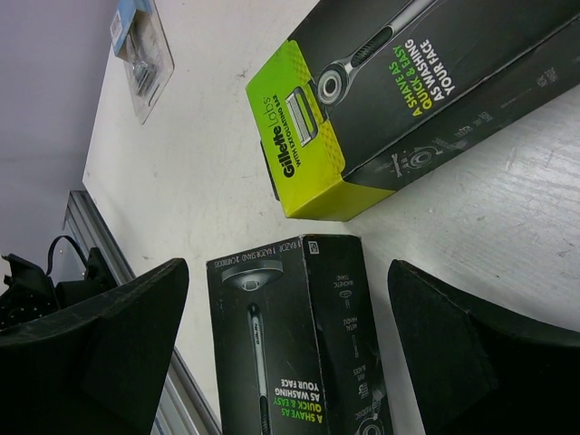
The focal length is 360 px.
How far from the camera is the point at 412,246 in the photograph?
7.94 inches

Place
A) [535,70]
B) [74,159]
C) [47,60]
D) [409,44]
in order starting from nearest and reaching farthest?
[535,70], [409,44], [47,60], [74,159]

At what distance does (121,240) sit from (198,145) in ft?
0.750

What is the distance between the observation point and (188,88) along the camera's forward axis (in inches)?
15.61

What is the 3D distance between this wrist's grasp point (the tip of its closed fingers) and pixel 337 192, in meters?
0.054

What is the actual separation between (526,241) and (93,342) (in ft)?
0.575

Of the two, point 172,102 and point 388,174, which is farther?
point 172,102

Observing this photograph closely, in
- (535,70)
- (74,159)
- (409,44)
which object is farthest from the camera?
(74,159)

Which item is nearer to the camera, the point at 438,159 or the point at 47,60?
the point at 438,159

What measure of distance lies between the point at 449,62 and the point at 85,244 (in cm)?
64.7

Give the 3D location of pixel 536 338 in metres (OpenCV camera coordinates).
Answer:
(0.045, 0.022, 0.064)

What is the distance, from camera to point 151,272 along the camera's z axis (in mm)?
124

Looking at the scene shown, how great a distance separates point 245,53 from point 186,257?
0.211 m

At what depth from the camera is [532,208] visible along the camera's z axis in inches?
6.36

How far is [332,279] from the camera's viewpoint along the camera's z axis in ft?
0.642

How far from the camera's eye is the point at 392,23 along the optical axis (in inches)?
6.20

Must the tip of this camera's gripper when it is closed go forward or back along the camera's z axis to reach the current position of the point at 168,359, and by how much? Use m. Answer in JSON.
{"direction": "back", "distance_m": 0.023}

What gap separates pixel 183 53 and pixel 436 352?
41.6 centimetres

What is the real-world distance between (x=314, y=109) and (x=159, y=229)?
11.72 inches

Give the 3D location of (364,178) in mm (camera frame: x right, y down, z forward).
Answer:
(38, -18, 177)

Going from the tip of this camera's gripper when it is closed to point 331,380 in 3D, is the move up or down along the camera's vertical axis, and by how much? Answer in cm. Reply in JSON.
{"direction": "down", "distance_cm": 6.3}

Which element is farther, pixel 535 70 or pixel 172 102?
pixel 172 102

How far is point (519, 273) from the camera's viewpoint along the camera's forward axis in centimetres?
16.4

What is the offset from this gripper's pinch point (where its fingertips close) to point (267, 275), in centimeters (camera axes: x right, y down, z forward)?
(-0.9, 1.6, 5.7)

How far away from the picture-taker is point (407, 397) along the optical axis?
199 mm

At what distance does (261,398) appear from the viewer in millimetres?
205

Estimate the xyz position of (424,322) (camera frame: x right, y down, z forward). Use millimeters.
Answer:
(41, 32, 107)
